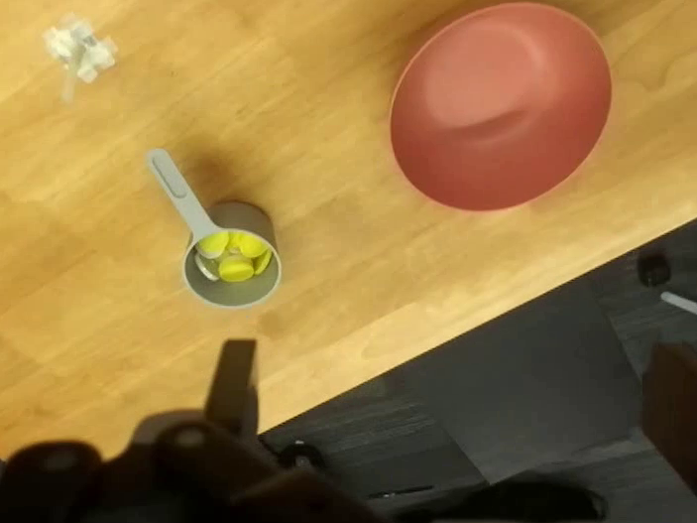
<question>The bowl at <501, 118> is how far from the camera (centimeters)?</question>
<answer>Estimated at 62.2 cm.</answer>
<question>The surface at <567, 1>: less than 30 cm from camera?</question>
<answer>Nope</answer>
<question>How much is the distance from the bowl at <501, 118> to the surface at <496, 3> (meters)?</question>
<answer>It's about 0.094 m.</answer>
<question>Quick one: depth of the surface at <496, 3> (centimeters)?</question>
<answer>Depth: 57.2 cm.</answer>
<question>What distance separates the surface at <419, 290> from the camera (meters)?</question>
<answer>Somewhere near 0.735 m.</answer>
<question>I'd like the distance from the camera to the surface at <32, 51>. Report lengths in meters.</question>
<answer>Somewhere near 0.553 m.</answer>
